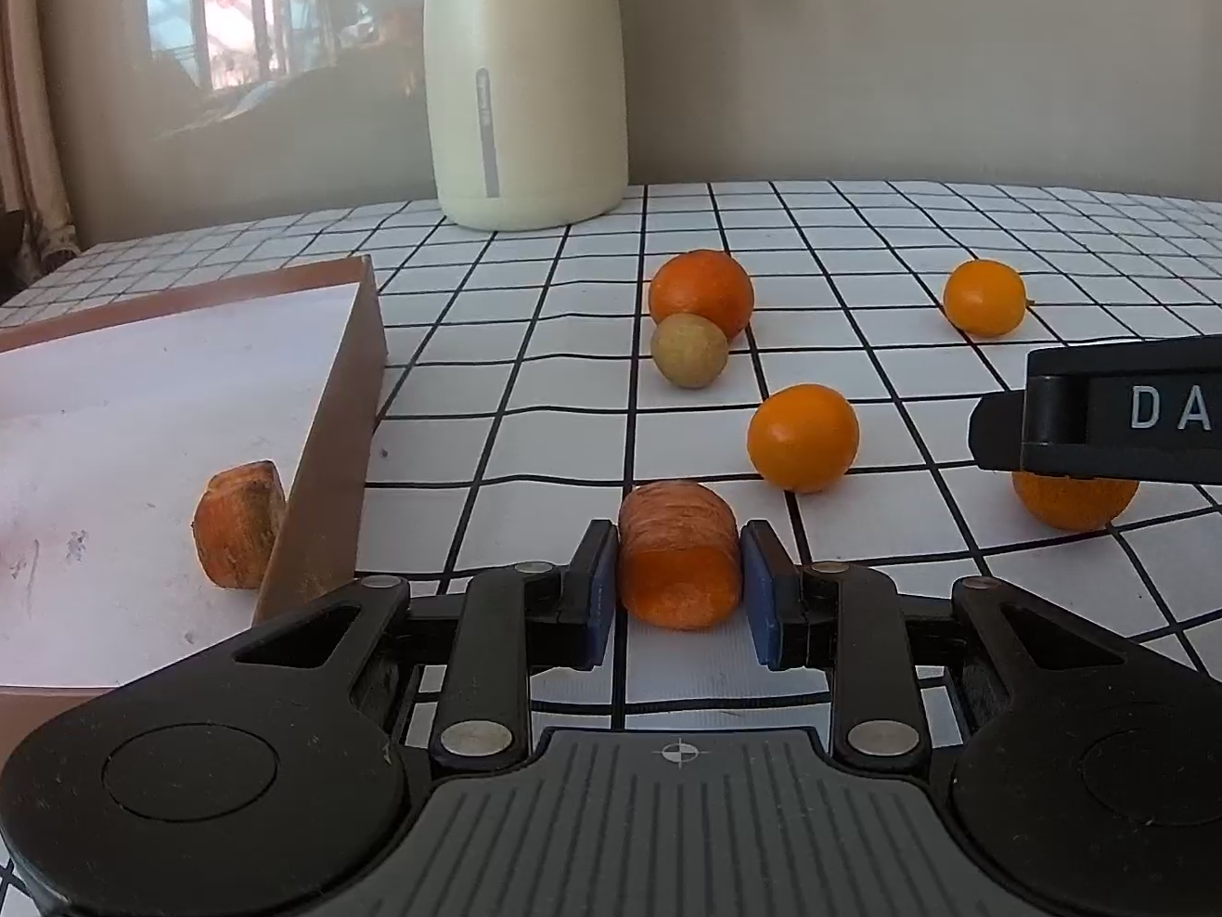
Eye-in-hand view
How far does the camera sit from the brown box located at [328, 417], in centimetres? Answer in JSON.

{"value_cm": 17}

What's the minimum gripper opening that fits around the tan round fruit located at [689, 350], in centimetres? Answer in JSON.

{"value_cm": 3}

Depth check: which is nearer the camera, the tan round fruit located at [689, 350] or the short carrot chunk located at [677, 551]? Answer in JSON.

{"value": "short carrot chunk"}

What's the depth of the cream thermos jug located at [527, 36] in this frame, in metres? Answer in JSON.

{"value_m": 0.37}

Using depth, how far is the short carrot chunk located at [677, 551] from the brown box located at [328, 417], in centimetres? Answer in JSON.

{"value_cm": 10}

